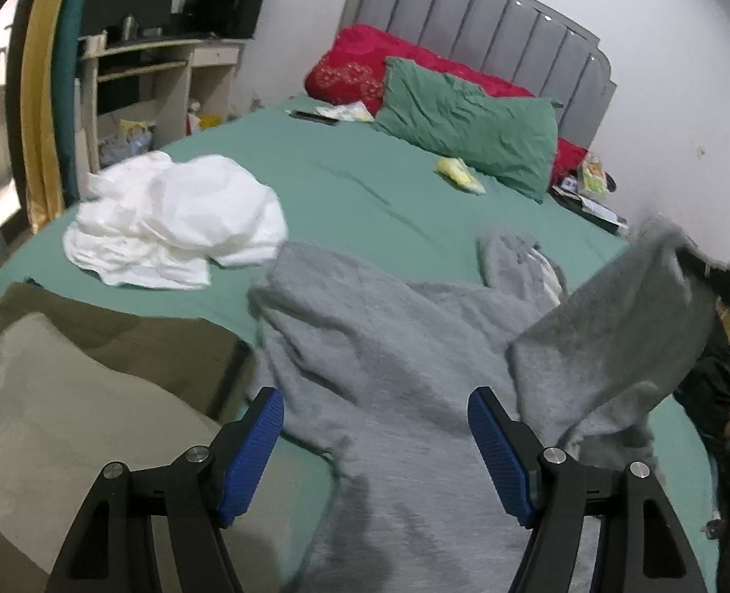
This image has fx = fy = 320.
Prompt: How much is the distance from the hoodie seen at (379, 340) to the point at (610, 223), in centimetres?
Response: 125.7

Prompt: Say how far the point at (575, 91) is from the point at (492, 227). Report lengths in centimetres.
Response: 138.0

Prompt: Find which of the point at (511, 260) and the hoodie seen at (379, 340) lies farther from the camera.
Response: point at (511, 260)

Prompt: For the point at (492, 227) and the point at (540, 91), whose distance to the camera is larger?
Response: point at (540, 91)

Prompt: Is the distance from the camera to the point at (575, 91) smaller than the distance from the camera to the point at (554, 238)? (Y/N)
Response: N.

Prompt: Looking from the camera, how much further away is the point at (561, 110) than the point at (610, 223), in centimetres?
Response: 26.6

Prompt: If you measured straight from the point at (540, 91) to the point at (554, 238) with a ruler, what would you get, in centimetres?
Response: 113.5

